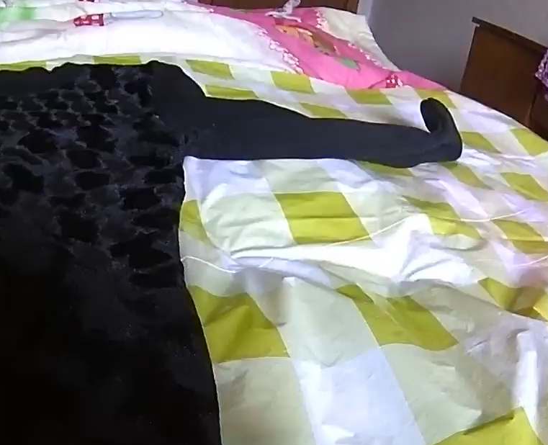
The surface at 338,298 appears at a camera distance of 28.7 cm.
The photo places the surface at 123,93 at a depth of 49.2 cm.
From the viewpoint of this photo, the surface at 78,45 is 60.7 cm away.
